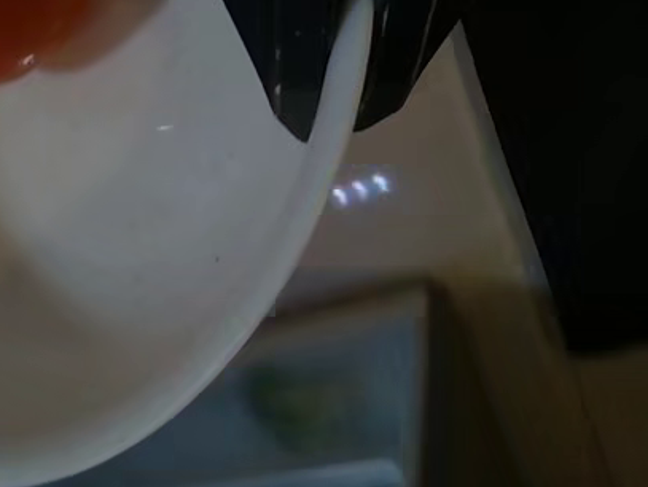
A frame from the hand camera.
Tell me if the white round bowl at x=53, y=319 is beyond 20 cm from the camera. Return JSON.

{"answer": false}

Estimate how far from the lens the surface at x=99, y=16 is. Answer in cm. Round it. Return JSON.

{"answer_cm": 13}

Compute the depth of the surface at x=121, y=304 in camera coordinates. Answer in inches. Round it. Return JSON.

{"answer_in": 5}

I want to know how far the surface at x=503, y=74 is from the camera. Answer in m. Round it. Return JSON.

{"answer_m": 0.60}

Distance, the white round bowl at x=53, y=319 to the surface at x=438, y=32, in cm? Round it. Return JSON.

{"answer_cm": 10}

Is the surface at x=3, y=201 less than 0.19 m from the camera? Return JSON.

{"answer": true}

